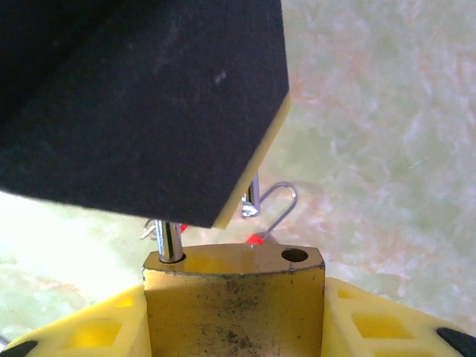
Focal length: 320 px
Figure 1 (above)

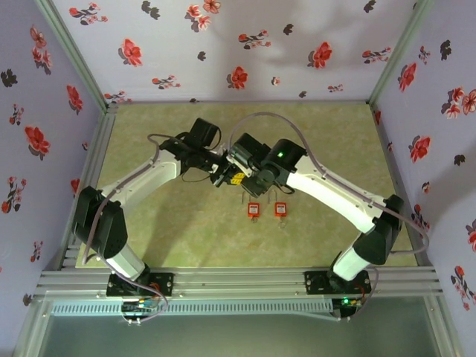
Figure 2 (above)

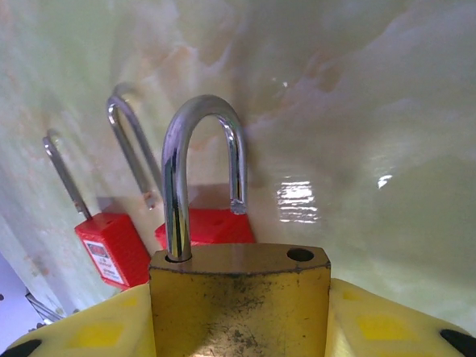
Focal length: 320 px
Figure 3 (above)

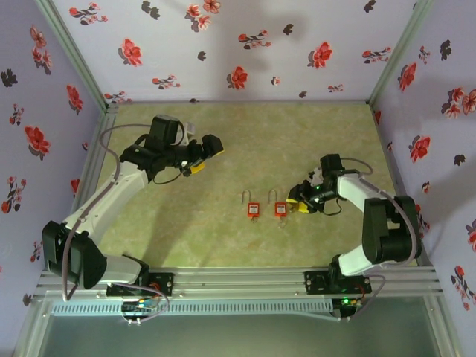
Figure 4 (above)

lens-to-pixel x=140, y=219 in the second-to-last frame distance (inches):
7.2
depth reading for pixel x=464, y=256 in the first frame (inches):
14.9
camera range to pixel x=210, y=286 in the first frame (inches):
3.0
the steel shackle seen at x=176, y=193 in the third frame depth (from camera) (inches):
3.1
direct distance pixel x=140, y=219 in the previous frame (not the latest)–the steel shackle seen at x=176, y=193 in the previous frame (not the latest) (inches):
4.5
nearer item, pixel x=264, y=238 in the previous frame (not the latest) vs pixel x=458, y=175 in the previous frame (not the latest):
pixel x=458, y=175 in the previous frame (not the latest)
